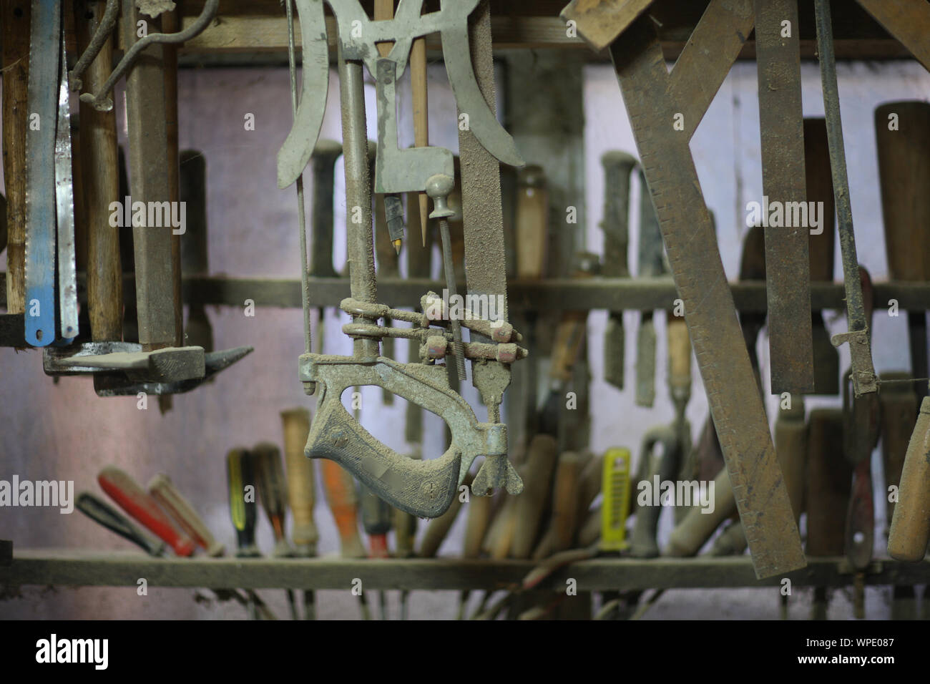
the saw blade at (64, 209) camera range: 96.9 cm
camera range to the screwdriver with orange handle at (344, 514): 110.0 cm
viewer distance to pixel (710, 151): 112.8 cm
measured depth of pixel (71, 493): 112.8 cm
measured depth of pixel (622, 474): 110.3 cm
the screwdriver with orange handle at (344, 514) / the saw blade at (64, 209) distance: 35.6 cm
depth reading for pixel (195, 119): 111.5 cm
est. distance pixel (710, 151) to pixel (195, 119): 46.7 cm
